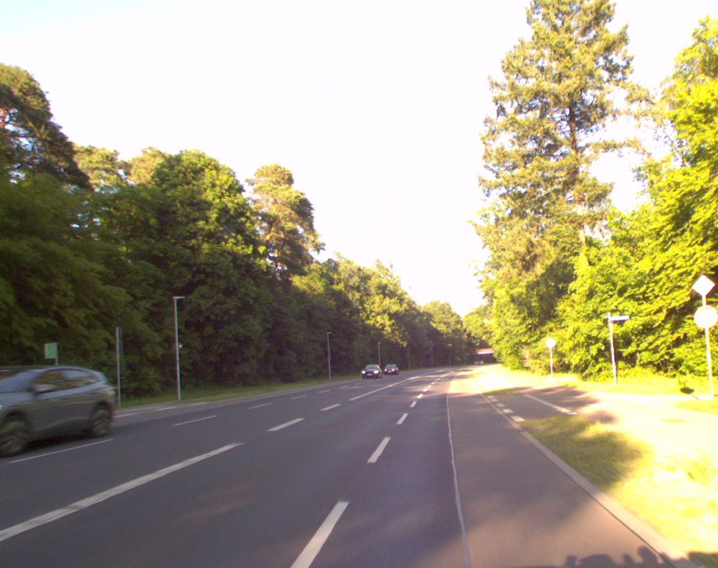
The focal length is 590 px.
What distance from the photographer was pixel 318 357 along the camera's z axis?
240ft

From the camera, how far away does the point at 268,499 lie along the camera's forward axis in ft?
21.7

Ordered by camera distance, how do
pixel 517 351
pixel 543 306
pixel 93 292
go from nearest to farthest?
pixel 93 292, pixel 543 306, pixel 517 351

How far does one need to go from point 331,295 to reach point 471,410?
5757cm

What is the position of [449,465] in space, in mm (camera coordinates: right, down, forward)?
(1344, 2639, 8326)

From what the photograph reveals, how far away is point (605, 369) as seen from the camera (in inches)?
1231

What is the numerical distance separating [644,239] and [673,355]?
6.40m

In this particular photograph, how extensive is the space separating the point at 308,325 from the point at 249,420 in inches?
2043

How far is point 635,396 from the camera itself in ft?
67.6

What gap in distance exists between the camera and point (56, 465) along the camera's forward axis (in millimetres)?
9597

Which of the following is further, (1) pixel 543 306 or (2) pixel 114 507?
(1) pixel 543 306

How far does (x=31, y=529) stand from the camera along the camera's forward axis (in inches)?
227

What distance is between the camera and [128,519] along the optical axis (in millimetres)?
6018

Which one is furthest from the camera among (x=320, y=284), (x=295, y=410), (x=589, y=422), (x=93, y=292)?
(x=320, y=284)

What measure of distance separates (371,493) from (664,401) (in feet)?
48.9

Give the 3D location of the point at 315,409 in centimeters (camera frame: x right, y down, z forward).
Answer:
(-140, 423, 1989)

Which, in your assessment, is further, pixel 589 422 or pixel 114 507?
pixel 589 422

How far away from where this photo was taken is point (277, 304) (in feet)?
178

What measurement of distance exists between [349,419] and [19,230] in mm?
21234

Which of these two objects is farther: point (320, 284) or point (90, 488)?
point (320, 284)

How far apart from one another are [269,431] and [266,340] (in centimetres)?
4142

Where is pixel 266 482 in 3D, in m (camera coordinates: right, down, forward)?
(-1.19, 2.57, 7.60)

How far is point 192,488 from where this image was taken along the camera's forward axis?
7392mm
